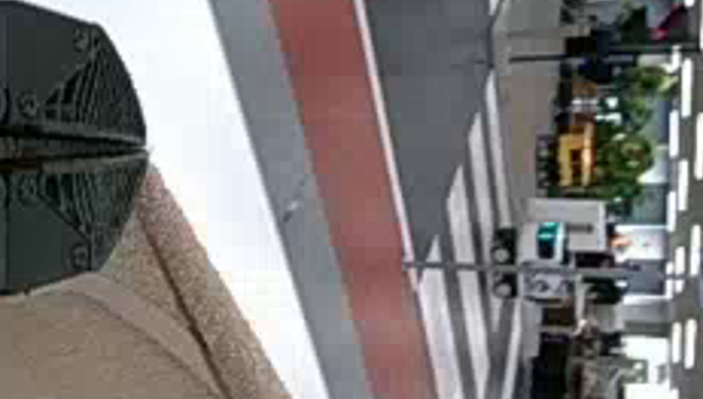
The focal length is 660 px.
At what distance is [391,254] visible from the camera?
3608 millimetres

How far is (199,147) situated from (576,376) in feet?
32.21

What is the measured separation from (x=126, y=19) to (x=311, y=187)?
2175 millimetres

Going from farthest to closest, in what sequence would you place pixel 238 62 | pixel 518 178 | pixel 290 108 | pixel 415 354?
pixel 518 178
pixel 415 354
pixel 290 108
pixel 238 62

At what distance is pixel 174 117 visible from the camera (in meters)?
0.53

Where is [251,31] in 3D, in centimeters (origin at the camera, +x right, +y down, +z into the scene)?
(-33.6, -56.4, 218.6)

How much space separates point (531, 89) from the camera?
9.35 m

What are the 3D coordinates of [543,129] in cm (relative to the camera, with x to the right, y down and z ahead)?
(316.3, -116.1, 1074.6)

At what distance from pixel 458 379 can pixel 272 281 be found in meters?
4.69

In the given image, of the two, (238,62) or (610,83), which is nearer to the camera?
(238,62)

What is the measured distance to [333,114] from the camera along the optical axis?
287.1cm

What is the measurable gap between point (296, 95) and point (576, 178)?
7620 mm

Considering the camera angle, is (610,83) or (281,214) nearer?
(281,214)

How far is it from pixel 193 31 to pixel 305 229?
207.7cm

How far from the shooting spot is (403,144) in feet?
12.64

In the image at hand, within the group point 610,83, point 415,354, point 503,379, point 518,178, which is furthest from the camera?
point 610,83

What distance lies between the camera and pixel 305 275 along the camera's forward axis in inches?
102.82

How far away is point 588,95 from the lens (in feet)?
45.37

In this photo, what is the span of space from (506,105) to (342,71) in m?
4.71

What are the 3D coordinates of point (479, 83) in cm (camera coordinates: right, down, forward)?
(119.4, -108.3, 606.6)

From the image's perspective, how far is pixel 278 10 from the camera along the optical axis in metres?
2.37

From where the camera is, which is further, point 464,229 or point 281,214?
point 464,229

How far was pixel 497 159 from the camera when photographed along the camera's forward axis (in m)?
6.80
